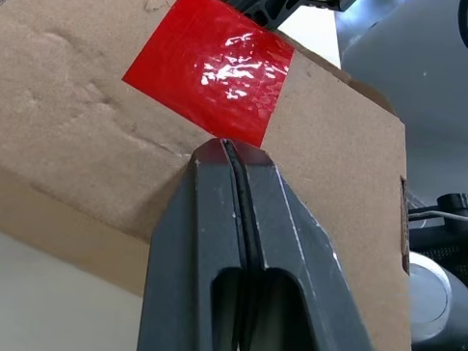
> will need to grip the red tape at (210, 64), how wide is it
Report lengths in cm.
5 cm
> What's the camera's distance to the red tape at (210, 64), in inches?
5 in
